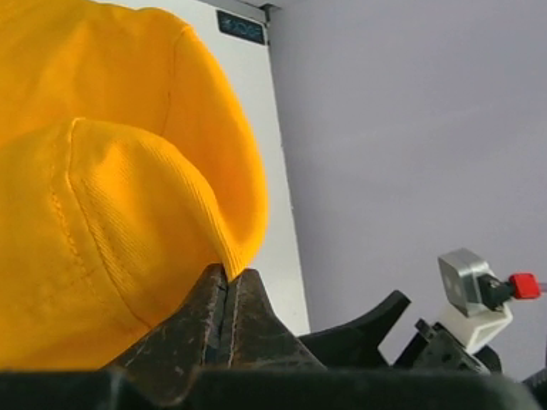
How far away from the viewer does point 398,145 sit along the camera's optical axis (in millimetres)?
835

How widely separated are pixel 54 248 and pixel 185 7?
65.8 cm

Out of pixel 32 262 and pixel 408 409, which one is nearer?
pixel 408 409

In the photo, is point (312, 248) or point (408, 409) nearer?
point (408, 409)

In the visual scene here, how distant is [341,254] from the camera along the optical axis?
89.4 centimetres

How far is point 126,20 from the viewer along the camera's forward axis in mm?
198

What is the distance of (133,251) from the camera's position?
156 millimetres

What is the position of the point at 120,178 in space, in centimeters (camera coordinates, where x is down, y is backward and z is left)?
(-0.7, -15.8, 4.4)

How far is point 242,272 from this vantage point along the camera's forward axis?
137 millimetres

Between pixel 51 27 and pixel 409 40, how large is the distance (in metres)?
0.701

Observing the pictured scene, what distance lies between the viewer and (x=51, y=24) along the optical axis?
202mm

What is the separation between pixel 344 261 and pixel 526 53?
39.0cm

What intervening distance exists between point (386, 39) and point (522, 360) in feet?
1.610

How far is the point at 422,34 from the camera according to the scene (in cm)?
80.9

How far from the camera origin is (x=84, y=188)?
0.157m

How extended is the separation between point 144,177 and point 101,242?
2.2cm

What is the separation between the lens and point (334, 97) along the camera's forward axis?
89.4cm

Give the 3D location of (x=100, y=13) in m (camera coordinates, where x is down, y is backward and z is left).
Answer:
(-0.069, -0.201, 0.063)

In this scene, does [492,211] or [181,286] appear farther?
[492,211]

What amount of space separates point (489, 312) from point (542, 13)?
0.482 m

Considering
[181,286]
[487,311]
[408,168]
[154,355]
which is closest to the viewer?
[154,355]

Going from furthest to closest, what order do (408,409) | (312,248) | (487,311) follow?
(312,248) → (487,311) → (408,409)

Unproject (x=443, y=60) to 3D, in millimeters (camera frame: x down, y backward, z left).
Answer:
(-202, -794, -238)
